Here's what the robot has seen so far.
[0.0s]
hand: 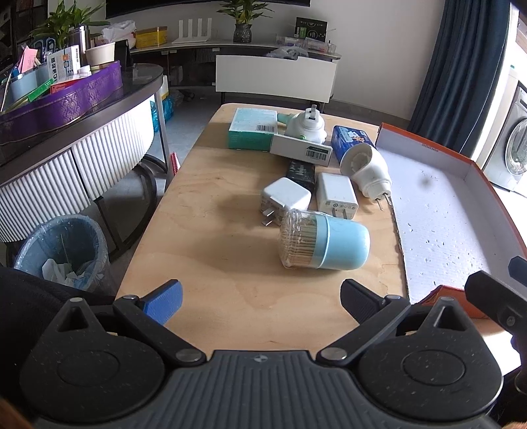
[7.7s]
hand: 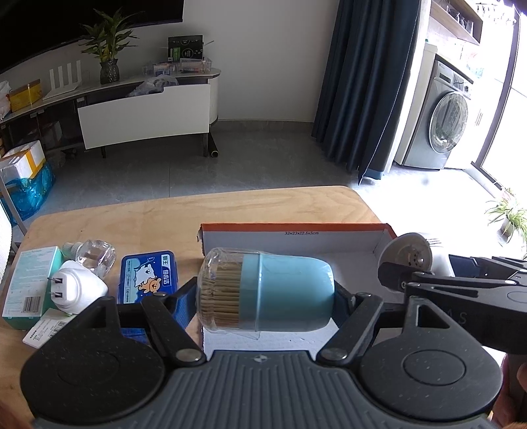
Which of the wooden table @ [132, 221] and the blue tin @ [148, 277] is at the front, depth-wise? blue tin
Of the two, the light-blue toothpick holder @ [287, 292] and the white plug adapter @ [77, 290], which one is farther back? white plug adapter
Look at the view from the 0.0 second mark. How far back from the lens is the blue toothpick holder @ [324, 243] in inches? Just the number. 7.2
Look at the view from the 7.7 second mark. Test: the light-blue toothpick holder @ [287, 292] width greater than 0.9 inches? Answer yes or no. Yes.
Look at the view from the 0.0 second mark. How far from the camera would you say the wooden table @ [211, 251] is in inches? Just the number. 8.6
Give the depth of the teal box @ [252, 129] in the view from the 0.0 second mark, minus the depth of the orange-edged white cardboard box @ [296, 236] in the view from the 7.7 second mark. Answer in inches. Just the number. 2.2
